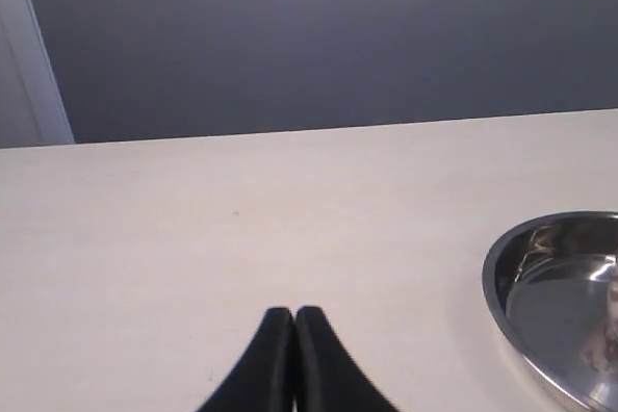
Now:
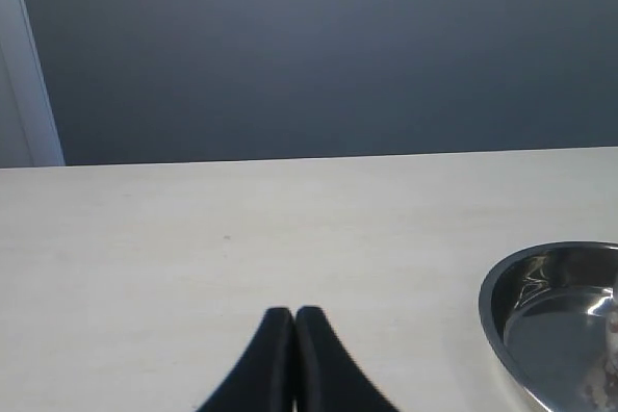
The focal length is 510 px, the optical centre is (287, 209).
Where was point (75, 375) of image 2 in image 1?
[93, 352]
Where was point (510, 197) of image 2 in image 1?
[515, 165]
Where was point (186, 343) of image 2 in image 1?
[198, 320]
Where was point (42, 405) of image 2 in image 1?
[63, 381]
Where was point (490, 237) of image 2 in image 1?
[495, 207]
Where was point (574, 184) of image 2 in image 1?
[581, 150]
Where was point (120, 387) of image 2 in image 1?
[136, 363]
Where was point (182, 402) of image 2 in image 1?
[196, 376]
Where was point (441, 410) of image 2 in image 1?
[444, 379]
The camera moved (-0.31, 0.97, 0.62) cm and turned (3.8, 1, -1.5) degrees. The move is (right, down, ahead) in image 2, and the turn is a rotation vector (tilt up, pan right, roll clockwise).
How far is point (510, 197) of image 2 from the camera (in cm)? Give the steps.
Same point in image 1: (515, 165)
Lens distortion: small
Without the rotation = (515, 165) rotated by (-3.8, -1, 1.5) degrees = (504, 205)
Parallax in y = 205 − 197 = 8 px, too small to triangulate
Depth by eye ≈ 59.9 cm
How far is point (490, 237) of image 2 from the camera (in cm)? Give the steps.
Same point in image 1: (495, 207)
Lens distortion: small
Without the rotation = (495, 207) rotated by (-3.8, -1, 1.5) degrees = (485, 246)
Parallax in y = 246 − 237 = 9 px, too small to triangulate
Depth by eye ≈ 52.1 cm
